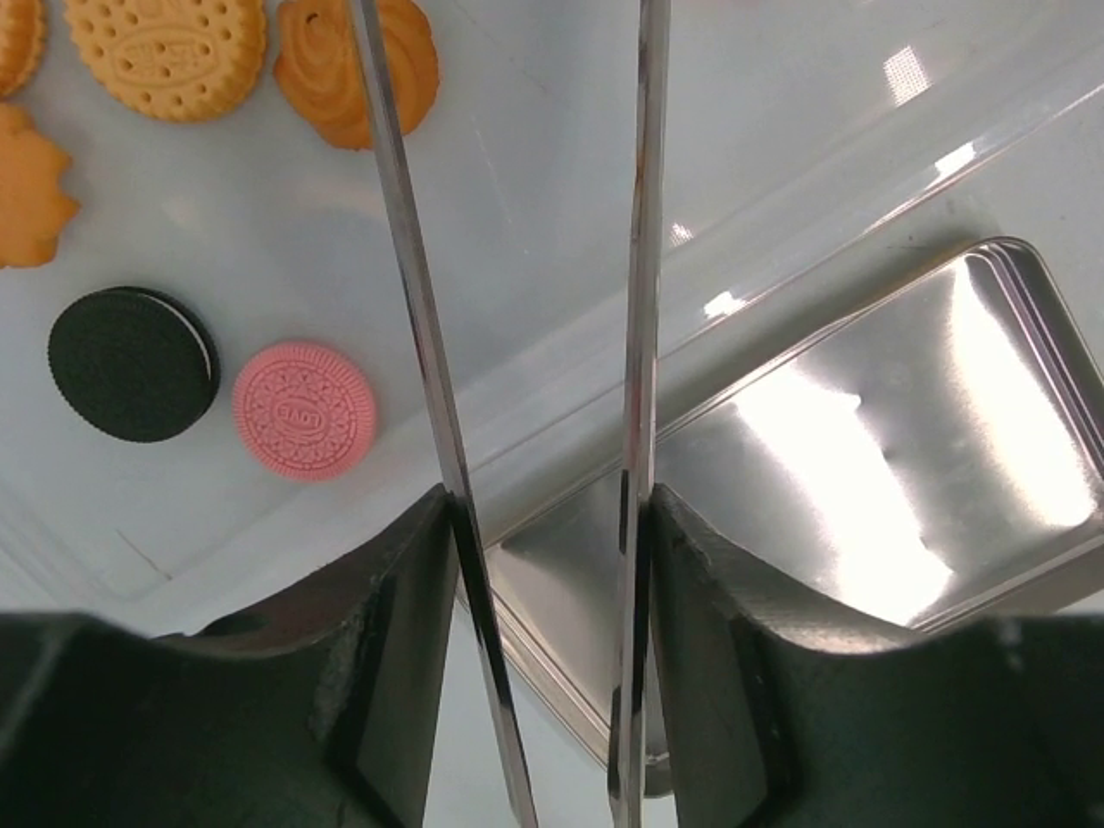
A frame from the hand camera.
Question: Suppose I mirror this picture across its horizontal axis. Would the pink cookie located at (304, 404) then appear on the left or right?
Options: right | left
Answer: left

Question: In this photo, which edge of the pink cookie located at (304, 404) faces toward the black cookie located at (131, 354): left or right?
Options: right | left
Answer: left

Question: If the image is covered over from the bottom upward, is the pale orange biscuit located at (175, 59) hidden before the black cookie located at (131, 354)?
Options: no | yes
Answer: no

